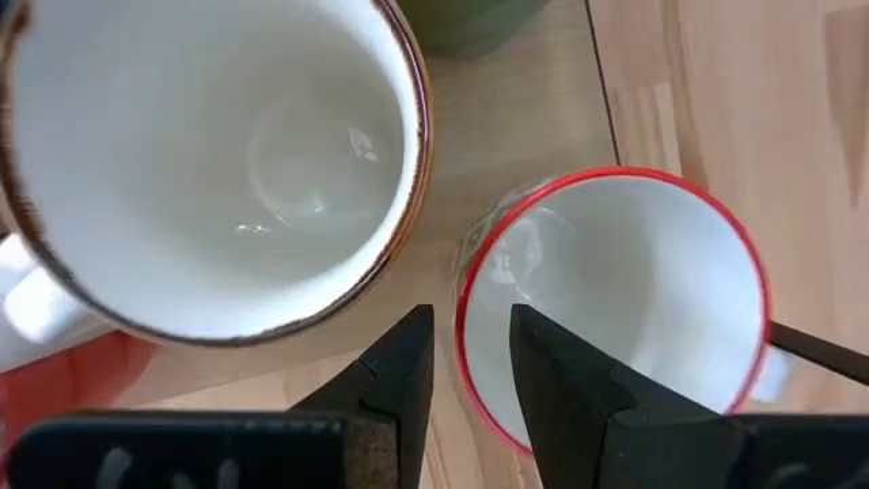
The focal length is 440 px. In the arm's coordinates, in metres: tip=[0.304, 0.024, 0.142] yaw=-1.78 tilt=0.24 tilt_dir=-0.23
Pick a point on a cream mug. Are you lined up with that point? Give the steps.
Cream mug: pixel (133, 128)
Where the gripper would land: (477, 322)
Gap right in the image ~ -0.092 m
Gap up in the image ~ 0.051 m
Image right, in the arm's axes = (cos(yaw), sin(yaw)) = (cos(-1.78), sin(-1.78)) = (-0.208, -0.978)
Image up, in the arm's axes = (-sin(yaw), cos(yaw)) = (0.978, -0.208)
Move = gap right * image right + gap up * image up = -0.092 * (-0.208, -0.978) + 0.051 * (0.978, -0.208) = (0.069, 0.079) m
Target = tip + move = (0.304, 0.024) + (0.069, 0.079) = (0.373, 0.103) m
Length of the move = sqrt(0.069**2 + 0.079**2) = 0.105 m
Lined up (within 0.02 m)? 0.105 >= 0.02, so no
